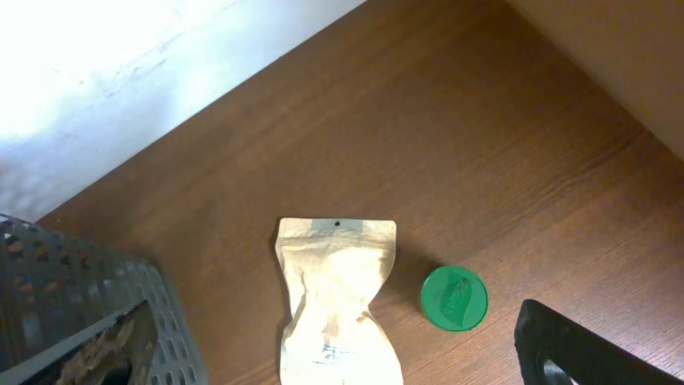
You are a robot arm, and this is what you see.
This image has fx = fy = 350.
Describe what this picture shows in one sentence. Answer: A crumpled beige pouch and a round green-topped object sit on a brown wooden surface, with a grey perforated basket at the left and dark gripper parts at the lower edge.
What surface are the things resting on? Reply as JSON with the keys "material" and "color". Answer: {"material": "wood or wood-look", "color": "brown"}
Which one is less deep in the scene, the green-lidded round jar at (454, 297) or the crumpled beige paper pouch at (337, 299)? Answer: Of the green-lidded round jar at (454, 297) and the crumpled beige paper pouch at (337, 299), the camera is closer to the green-lidded round jar.
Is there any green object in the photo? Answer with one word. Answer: Yes
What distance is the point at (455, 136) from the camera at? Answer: From the viewpoint of this photo, the point at (455, 136) is 48.0 cm away.
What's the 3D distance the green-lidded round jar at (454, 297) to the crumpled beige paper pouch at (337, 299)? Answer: The actual distance between the green-lidded round jar at (454, 297) and the crumpled beige paper pouch at (337, 299) is close to 13.5 cm.
